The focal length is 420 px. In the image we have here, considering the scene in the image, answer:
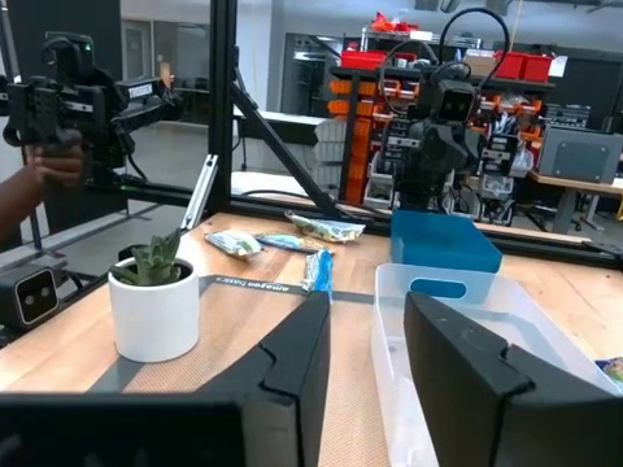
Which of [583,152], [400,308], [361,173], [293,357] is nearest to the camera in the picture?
[293,357]

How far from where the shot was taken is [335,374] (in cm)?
37.7

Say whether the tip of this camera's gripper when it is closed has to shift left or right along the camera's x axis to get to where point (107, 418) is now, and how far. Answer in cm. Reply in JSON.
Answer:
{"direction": "left", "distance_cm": 3.2}

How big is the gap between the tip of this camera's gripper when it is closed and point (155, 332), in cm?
30.3

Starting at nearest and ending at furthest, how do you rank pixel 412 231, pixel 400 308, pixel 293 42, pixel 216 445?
1. pixel 216 445
2. pixel 400 308
3. pixel 412 231
4. pixel 293 42

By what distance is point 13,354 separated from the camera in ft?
1.21

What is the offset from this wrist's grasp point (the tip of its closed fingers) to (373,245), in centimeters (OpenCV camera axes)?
(9.0, 0.1, 59.8)

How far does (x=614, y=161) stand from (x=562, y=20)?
118.29 inches

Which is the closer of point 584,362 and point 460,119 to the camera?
point 584,362

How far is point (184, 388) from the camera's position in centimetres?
34.4

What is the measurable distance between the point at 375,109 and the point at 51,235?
2.21 metres

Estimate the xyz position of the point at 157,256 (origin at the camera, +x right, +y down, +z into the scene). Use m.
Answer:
(-0.134, 0.020, 0.371)

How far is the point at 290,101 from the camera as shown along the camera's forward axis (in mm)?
4974

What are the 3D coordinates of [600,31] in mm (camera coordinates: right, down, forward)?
(2968, -2074, 4196)

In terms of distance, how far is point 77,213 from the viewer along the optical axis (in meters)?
2.93

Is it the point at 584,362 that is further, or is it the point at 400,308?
the point at 400,308

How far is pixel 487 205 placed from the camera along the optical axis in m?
2.35

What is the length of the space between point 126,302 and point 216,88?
1.587 ft

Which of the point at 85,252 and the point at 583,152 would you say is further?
the point at 85,252

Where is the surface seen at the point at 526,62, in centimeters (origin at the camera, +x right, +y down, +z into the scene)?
(113.3, -89.9, 217.1)

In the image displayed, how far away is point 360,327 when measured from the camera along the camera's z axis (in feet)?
1.49

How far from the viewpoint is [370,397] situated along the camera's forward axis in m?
0.35

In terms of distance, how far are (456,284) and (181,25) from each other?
197.79 inches

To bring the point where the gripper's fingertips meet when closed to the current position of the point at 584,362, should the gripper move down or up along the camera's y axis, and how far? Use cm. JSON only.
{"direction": "down", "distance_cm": 6.8}

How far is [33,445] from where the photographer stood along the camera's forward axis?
1.45 inches

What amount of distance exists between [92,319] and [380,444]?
305mm

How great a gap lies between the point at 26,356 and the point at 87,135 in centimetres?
45.1
